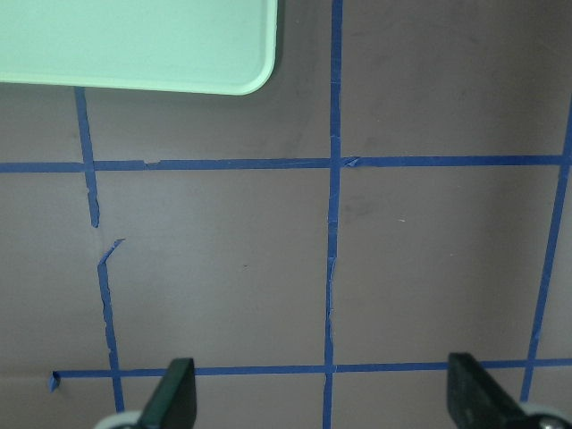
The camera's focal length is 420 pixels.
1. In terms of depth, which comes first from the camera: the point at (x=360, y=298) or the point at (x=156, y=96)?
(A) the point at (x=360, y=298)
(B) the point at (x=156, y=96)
(B) the point at (x=156, y=96)
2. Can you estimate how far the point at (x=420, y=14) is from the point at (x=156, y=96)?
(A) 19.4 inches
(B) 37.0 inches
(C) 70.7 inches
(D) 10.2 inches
(D) 10.2 inches
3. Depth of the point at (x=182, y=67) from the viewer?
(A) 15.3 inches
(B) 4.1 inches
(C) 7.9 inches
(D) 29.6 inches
(A) 15.3 inches
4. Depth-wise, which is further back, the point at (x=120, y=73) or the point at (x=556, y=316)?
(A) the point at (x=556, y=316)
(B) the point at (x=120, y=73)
(A) the point at (x=556, y=316)
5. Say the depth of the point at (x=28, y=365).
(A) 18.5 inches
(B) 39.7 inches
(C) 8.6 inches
(A) 18.5 inches
